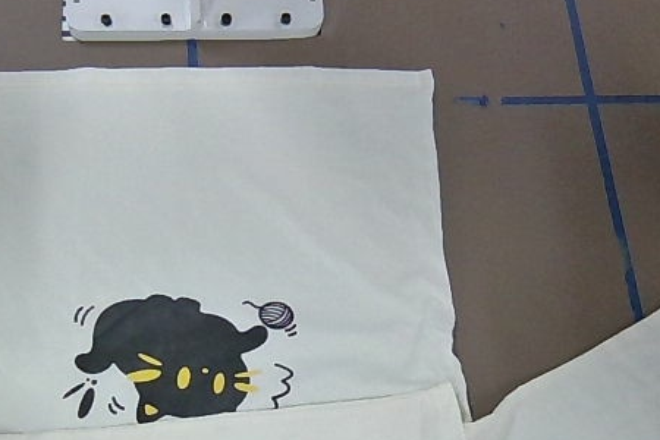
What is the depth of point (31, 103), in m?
0.990
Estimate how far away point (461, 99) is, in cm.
101.3
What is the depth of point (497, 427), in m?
0.853
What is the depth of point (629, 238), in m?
0.961
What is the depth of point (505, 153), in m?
0.997
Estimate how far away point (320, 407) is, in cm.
86.4
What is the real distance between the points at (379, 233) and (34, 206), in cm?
32.2
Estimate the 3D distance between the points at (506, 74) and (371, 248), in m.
0.258
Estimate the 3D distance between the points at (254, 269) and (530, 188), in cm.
28.2
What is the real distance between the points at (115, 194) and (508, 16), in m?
0.462
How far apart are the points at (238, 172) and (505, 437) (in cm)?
35.1
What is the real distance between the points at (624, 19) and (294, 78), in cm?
36.4
